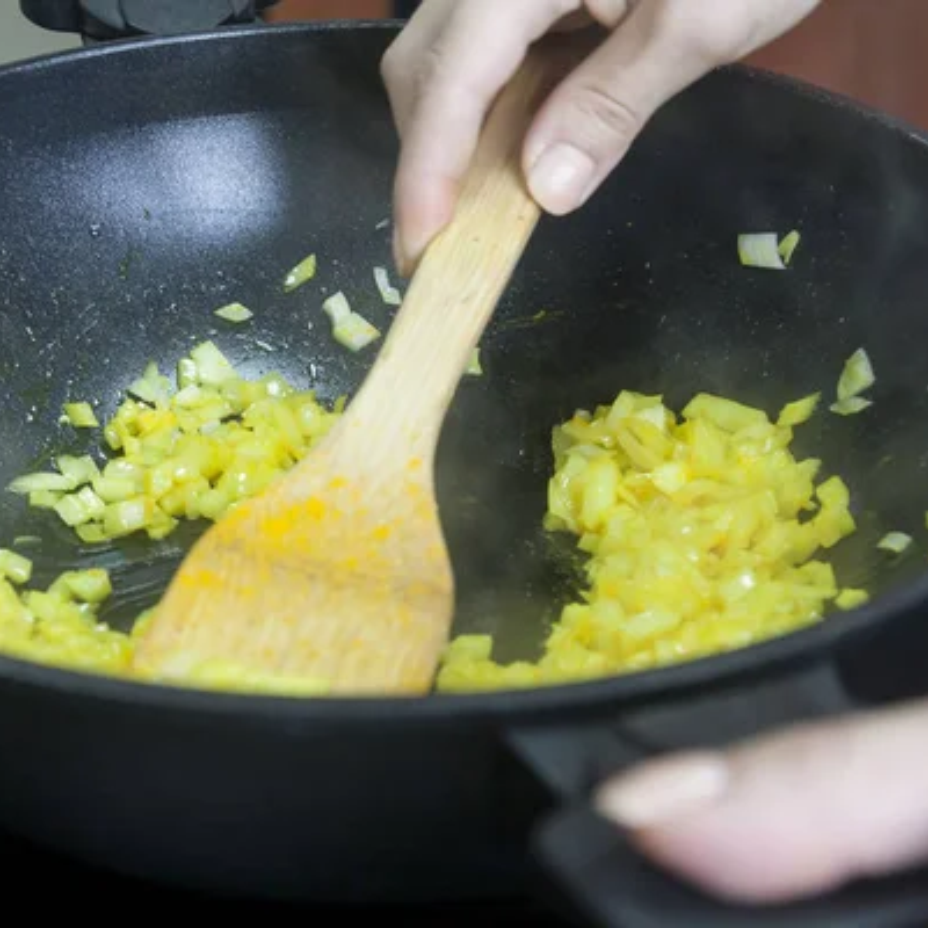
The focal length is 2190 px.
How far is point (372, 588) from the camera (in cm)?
42.6
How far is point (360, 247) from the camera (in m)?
0.523
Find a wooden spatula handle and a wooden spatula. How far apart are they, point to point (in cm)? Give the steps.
Wooden spatula handle: pixel (455, 286), depth ≈ 46.0 cm
Wooden spatula: pixel (363, 481), depth ≈ 44.7 cm
Offset across the image ≈ 4.5 cm
Depth offset = 46.0 − 44.7 = 1.3 cm
Distance = √(offset across the image² + depth offset²) = √(4.5² + 1.3²) = 4.7 cm
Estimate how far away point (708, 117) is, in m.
0.485
